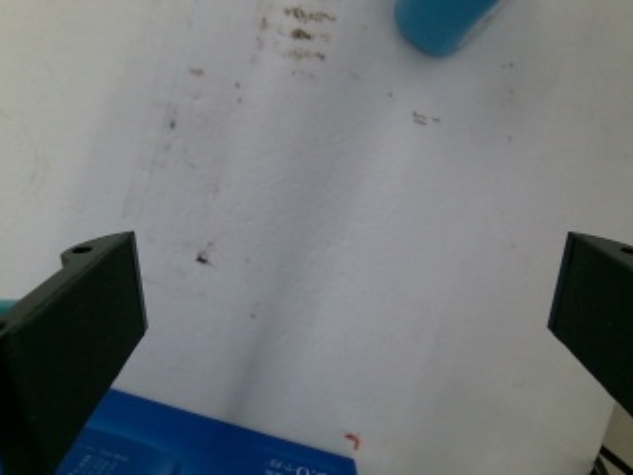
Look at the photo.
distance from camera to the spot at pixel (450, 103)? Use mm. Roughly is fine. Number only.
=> 243
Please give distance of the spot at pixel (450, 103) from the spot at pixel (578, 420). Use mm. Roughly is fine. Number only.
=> 202
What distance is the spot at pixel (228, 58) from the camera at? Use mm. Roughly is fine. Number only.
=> 235
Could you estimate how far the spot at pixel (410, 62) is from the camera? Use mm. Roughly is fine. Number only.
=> 240
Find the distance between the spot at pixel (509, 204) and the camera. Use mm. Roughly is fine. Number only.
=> 248
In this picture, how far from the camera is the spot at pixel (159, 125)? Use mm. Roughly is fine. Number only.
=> 235
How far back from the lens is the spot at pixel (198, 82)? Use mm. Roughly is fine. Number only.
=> 235
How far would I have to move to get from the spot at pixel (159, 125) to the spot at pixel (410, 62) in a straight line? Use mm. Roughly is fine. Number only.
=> 144
